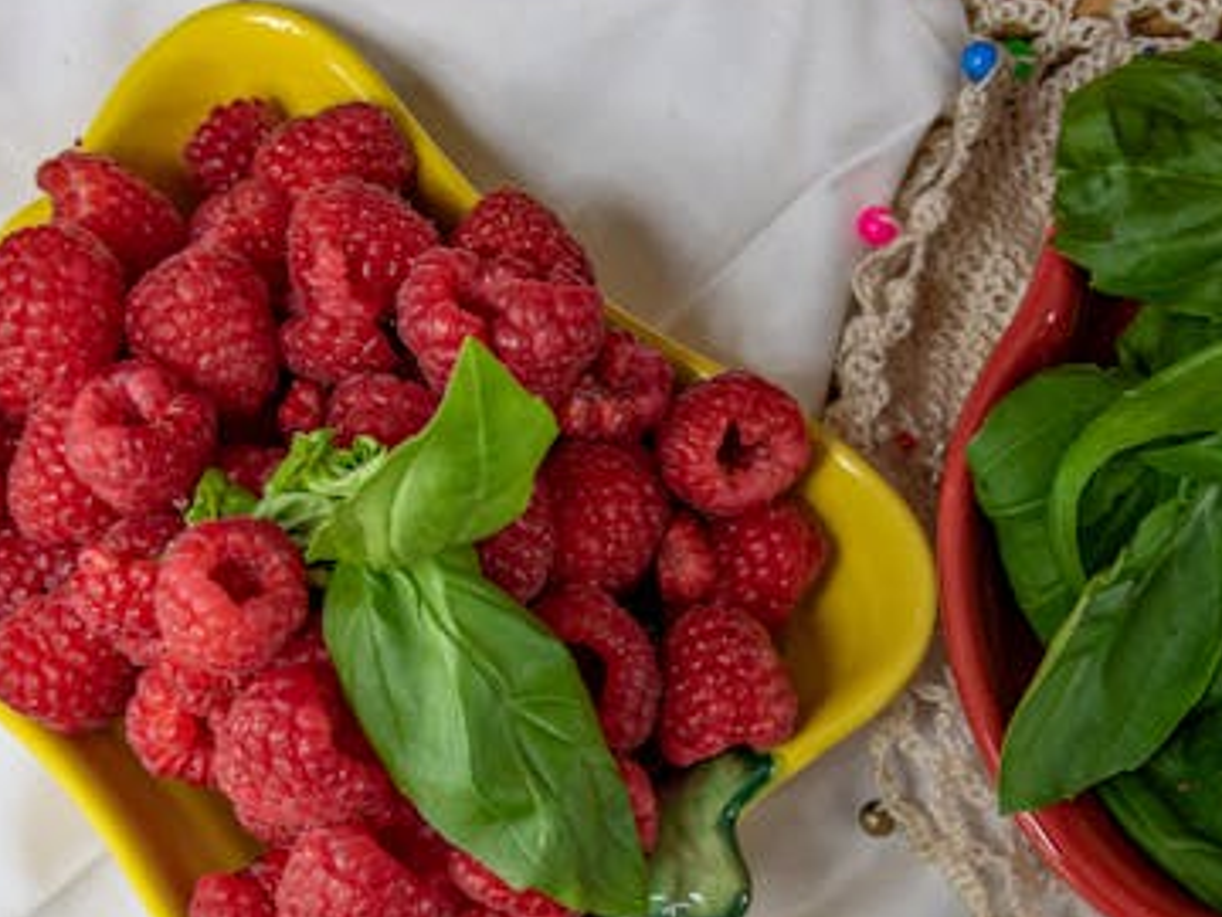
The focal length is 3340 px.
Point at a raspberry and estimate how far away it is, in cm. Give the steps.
Location: (42, 314)
Opposite edges: (11, 416), (69, 225)
Size in the image = sqrt((69 - 11)**2 + (416 - 225)**2) = 200 px
Real size ~ 2.5 cm
Depth = focal length * real size / size in the image = 3340 * 2.5 / 200 = 41.8 cm
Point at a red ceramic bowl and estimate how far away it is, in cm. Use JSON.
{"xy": [1067, 317], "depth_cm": 42.7}
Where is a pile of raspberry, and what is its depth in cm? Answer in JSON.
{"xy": [232, 596], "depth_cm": 39.4}
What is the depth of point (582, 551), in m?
0.42
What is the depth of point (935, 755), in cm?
45.7
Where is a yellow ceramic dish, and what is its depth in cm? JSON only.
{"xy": [188, 820], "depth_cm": 43.7}
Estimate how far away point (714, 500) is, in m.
0.42
